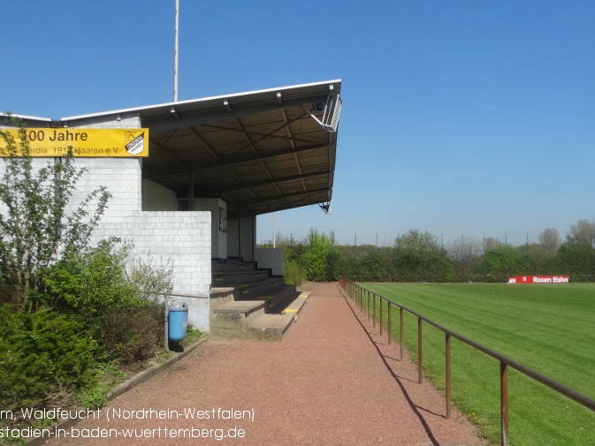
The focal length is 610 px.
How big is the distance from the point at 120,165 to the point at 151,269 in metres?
2.04

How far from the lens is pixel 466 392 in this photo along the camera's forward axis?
291 inches

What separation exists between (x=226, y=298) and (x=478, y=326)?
6.53 m

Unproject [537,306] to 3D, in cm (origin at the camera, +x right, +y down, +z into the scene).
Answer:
(898, 314, 2254)

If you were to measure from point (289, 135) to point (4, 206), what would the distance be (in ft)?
22.3

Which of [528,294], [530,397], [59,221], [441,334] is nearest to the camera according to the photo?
[530,397]

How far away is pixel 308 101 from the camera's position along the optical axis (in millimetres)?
12209

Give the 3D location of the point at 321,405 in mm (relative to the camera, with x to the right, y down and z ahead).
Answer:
(275, 2106, 7003)

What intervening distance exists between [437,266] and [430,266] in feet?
2.17

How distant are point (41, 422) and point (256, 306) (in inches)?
318

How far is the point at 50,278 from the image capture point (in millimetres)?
8451

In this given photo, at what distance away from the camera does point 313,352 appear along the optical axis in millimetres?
10950

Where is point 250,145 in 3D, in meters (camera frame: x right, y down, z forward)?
(-1.23, -2.05, 16.05)

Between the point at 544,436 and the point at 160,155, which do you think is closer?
the point at 544,436

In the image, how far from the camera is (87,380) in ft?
22.2

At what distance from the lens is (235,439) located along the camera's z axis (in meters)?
5.72

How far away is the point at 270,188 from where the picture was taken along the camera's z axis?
80.4 ft

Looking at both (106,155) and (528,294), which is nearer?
(106,155)

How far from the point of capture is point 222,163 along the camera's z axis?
16836 millimetres

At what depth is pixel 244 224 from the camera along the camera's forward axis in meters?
29.2

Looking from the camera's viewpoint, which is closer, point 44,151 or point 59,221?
point 59,221

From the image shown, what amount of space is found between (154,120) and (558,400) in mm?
8767

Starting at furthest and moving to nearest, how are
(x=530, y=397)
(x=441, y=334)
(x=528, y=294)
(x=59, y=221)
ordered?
(x=528, y=294)
(x=441, y=334)
(x=59, y=221)
(x=530, y=397)
